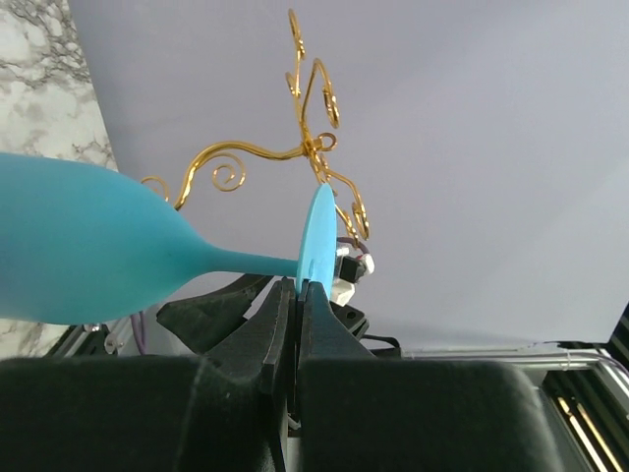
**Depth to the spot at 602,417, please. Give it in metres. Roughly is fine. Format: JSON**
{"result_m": 2.57}

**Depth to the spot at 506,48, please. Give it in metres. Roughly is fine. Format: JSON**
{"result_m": 0.54}

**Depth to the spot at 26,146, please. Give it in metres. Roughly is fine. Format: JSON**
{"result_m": 0.43}

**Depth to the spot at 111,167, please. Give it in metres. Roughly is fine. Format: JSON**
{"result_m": 0.61}

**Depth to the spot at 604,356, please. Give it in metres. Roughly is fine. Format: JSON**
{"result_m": 0.81}

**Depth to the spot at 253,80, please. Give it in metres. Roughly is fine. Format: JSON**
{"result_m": 0.58}

